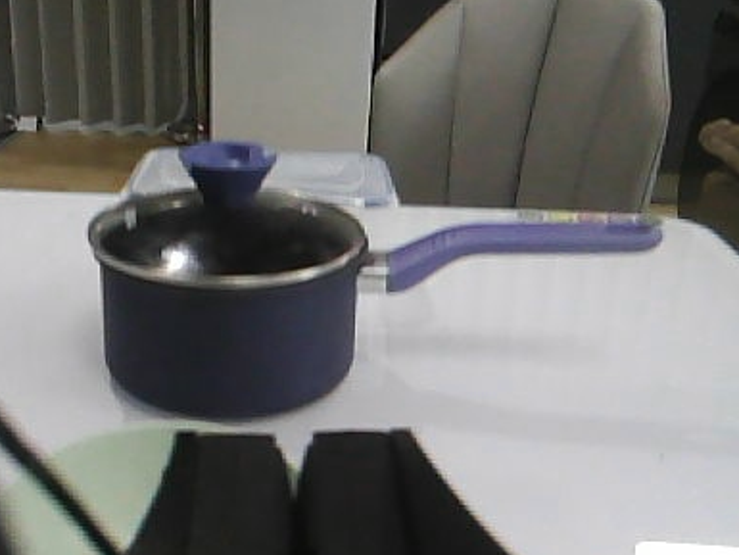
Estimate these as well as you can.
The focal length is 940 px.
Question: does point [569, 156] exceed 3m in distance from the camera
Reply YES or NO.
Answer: NO

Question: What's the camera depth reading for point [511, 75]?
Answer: 1.597m

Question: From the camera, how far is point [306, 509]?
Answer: 0.101m

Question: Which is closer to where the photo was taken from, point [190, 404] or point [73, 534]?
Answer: Point [73, 534]

